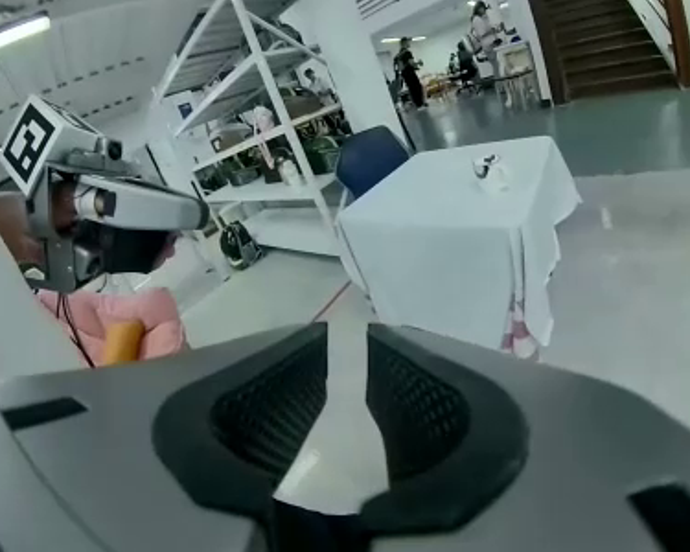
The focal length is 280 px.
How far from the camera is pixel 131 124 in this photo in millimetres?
3823

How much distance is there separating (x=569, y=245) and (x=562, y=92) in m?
2.156

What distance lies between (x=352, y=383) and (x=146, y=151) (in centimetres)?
537.9

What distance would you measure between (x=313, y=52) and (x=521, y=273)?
5.638ft

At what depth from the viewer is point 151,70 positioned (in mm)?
3076

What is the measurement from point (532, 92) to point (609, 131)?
1.360 metres

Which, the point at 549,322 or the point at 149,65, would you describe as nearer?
the point at 549,322

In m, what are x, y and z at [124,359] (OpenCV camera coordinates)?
(-0.911, 0.404, 1.040)

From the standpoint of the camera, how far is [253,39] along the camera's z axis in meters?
1.055

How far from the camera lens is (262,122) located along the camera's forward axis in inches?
60.09

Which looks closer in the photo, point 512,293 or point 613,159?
point 512,293

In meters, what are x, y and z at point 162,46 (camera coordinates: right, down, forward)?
(-2.585, -2.896, 2.537)

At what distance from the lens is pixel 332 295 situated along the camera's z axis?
1825mm

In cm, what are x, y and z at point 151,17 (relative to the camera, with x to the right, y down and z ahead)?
(-219.4, -258.5, 179.5)

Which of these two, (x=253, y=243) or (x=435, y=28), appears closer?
(x=253, y=243)

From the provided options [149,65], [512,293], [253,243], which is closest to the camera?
[512,293]

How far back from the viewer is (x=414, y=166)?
111.1 cm

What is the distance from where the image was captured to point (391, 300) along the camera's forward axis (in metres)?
1.116

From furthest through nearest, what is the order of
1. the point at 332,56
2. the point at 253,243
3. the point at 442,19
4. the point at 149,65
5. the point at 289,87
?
the point at 442,19, the point at 149,65, the point at 253,243, the point at 289,87, the point at 332,56

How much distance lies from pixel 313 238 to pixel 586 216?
5.746ft

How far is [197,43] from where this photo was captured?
138.8cm

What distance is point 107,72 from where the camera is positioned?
7.954 feet

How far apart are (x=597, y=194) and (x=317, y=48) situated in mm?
1935
